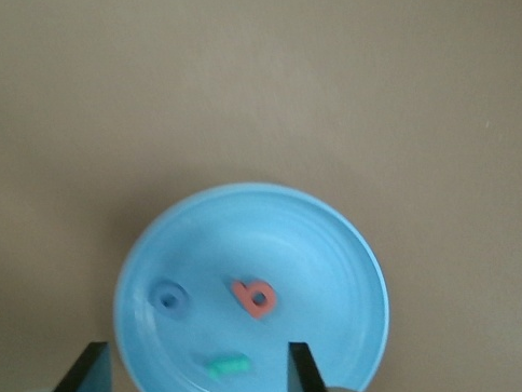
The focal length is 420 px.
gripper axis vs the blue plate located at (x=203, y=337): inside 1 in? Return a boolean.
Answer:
False
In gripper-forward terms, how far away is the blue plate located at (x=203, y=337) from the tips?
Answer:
Around 0.158 m.
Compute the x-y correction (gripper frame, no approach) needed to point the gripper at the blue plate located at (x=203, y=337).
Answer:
Left 0.006 m, down 0.058 m.
